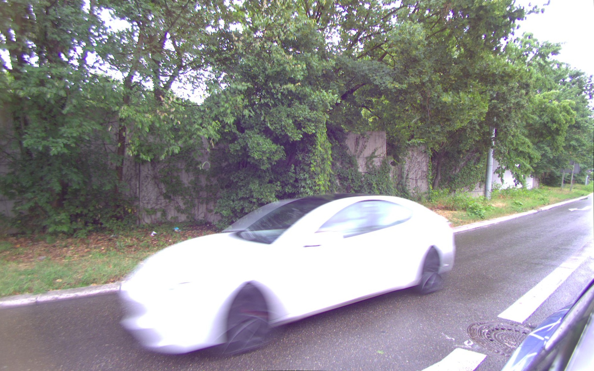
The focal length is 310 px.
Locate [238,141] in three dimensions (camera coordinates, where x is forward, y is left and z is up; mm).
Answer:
(7060, 1240, 904)

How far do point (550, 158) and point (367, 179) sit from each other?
1131 inches

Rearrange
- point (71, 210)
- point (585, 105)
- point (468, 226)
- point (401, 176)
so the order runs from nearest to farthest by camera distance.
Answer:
point (71, 210)
point (468, 226)
point (401, 176)
point (585, 105)

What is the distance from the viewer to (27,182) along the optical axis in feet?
19.8

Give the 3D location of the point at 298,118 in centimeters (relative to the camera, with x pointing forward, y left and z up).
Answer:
(709, -13, 142)

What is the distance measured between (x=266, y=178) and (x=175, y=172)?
3.21 meters

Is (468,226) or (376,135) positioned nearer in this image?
(468,226)

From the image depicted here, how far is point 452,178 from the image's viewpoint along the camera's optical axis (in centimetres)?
1896

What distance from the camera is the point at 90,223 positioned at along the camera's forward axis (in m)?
7.81

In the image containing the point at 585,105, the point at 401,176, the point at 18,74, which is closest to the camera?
the point at 18,74

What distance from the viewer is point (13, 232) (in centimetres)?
788

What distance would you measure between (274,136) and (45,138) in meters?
4.72

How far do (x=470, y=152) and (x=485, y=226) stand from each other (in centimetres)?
831

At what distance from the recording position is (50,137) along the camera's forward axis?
200 inches

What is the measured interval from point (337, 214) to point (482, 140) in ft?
54.8

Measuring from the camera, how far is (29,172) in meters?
6.19

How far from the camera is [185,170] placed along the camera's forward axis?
9.48m

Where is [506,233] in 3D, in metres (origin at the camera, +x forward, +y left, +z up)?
(9.31, -6.46, -1.50)

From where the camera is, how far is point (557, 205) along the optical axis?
18.6m

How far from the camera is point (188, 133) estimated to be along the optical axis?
259 inches

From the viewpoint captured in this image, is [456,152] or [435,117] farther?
[456,152]

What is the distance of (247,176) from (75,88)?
13.3 feet

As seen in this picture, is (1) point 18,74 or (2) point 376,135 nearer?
(1) point 18,74
